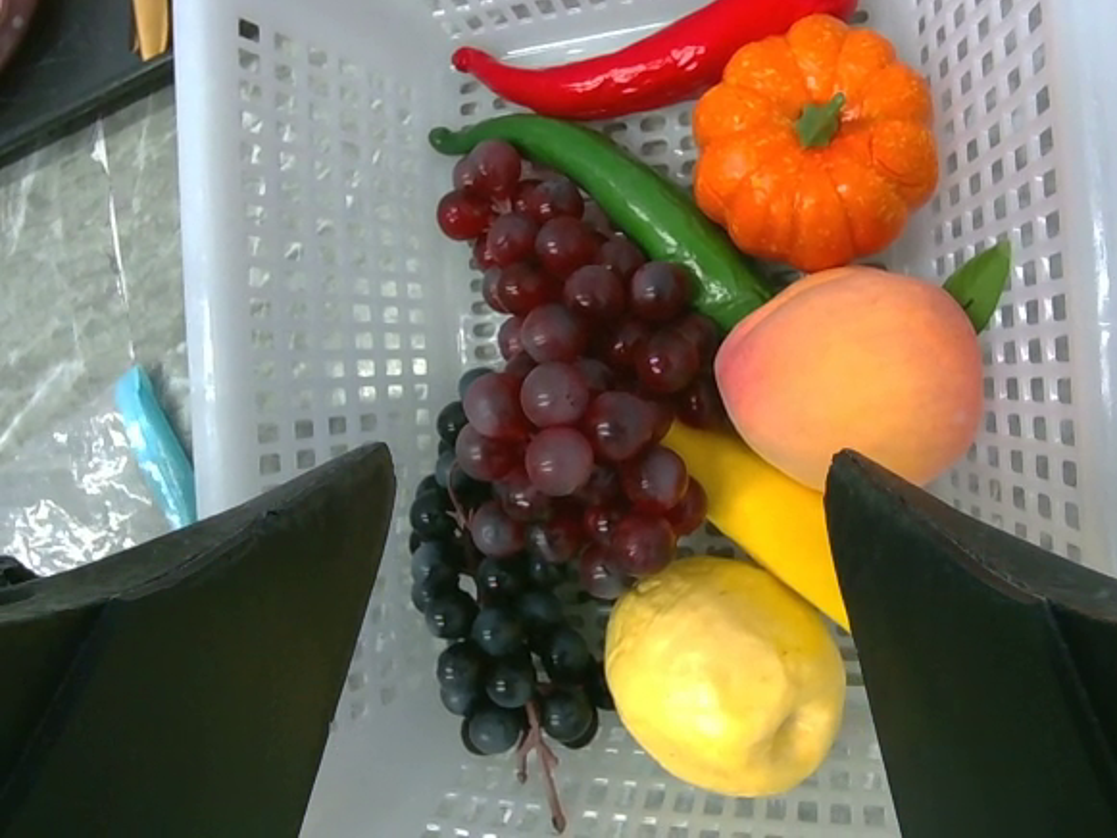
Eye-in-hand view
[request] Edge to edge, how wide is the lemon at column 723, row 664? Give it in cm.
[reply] 7.7 cm.
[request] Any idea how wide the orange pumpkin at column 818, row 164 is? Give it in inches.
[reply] 2.8 in.
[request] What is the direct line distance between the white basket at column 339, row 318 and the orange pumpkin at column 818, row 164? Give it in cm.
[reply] 17.6 cm.
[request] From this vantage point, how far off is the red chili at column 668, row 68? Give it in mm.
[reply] 271 mm.
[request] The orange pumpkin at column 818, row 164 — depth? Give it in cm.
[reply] 23.1 cm.
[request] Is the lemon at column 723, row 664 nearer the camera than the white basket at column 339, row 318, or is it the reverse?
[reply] The lemon.
